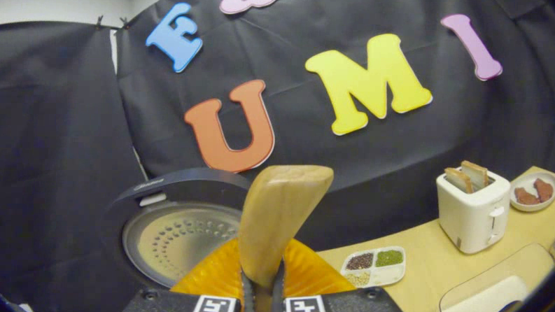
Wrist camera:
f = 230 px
In the depth comparison of the wooden spoon at (278, 219) and the point at (321, 31), the closer one is the wooden spoon at (278, 219).
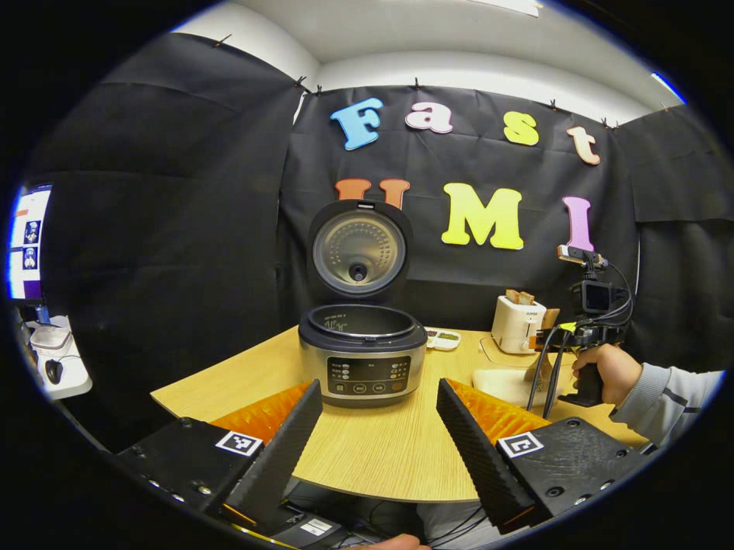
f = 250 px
In the depth comparison of the rice cooker at (363, 356) and the point at (211, 153), the closer one is the rice cooker at (363, 356).
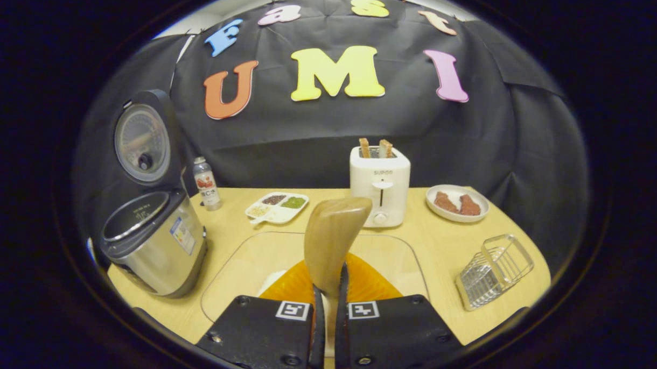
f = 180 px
In the depth comparison of the small bottle at (204, 183) and the wooden spoon at (332, 235), the closer one is the wooden spoon.
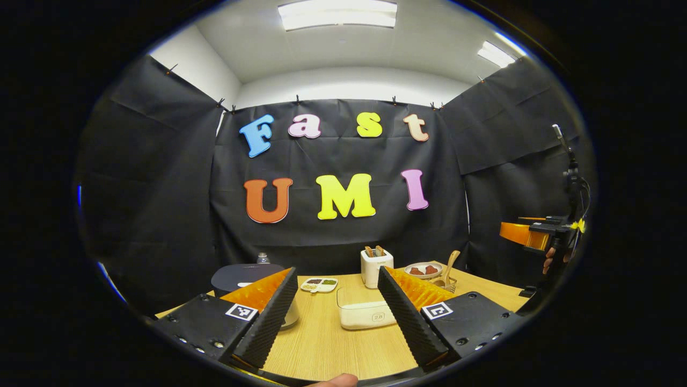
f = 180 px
In the depth comparison of the divided dish at (319, 284) and the rice cooker at (242, 274), the closer one is the rice cooker.
